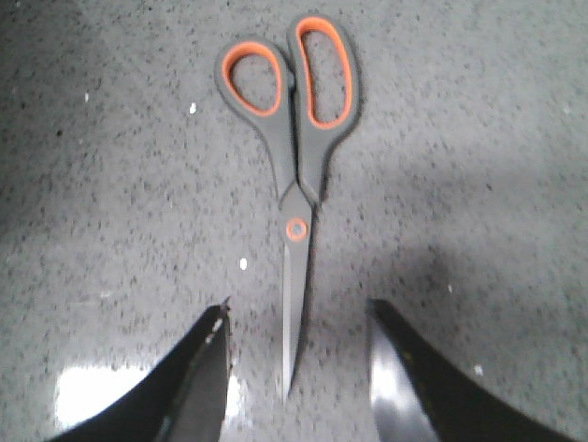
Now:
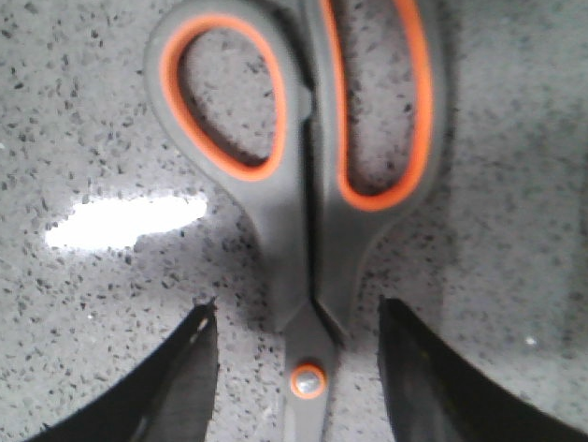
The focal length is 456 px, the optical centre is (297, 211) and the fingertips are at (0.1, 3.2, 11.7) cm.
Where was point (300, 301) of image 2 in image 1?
[290, 181]
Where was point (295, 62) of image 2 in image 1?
[285, 63]
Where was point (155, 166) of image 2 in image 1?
[214, 120]
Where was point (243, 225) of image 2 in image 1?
[259, 149]
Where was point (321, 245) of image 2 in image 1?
[300, 148]
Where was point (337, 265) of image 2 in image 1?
[310, 158]
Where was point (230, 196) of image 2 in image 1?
[253, 126]
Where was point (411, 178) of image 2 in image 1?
[345, 113]
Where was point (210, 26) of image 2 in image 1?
[246, 50]
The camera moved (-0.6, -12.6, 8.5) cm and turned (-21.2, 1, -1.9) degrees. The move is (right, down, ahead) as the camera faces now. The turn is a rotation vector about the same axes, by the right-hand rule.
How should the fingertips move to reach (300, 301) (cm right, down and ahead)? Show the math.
Match in image 1: (290, 181)
Lens distortion: small
Corrected for the turn = (290, 181) rotated by (21.2, -1, 1.9) degrees = (285, -2)
Shift in y = -2 - 301 = -303 px
Pixels from centre = -2 - 211 = -213 px
Depth = (focal length * move down - pixels from centre * move ahead) / shift = (456 * (-12.6) - (-213) * 8.5) / (-303) = (-5745.6 - (-1810.5)) / (-303) = -3935.1 / (-303) = 13.0 cm
Right of the camera = (x - centre x) * depth / focal length = (300 - 297) * 13.0 / 456 = 0.1 cm
Down from the camera = (y - centre y) * depth / focal length = (301 - 211) * 13.0 / 456 = 2.6 cm
Offset = (right, down, depth) - fingertips = (0.1, 2.6, 13.0) - (0.1, 3.2, 11.7) = (0.0, -0.6, 1.3) cm
Between the fingers? maybe
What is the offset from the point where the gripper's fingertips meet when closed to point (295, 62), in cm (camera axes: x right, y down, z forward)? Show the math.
Match in image 1: (285, 63)
Lens distortion: small
Corrected for the turn = (285, 63) rotated by (21.2, -1, 1.9) degrees = (283, -161)
Shift in y = -161 - 62 = -223 px
Pixels from centre = -161 - 211 = -372 px
Depth = (focal length * move down - pixels from centre * move ahead) / shift = (456 * (-12.6) - (-372) * 8.5) / (-223) = (-5745.6 - (-3162)) / (-223) = -2583.6 / (-223) = 11.6 cm
Right of the camera = (x - centre x) * depth / focal length = (295 - 297) * 11.6 / 456 = -0.1 cm
Down from the camera = (y - centre y) * depth / focal length = (62 - 211) * 11.6 / 456 = -3.8 cm
Offset = (right, down, depth) - fingertips = (-0.1, -3.8, 11.6) - (0.1, 3.2, 11.7) = (-0.2, -7.0, -0.1) cm
Between the fingers? no
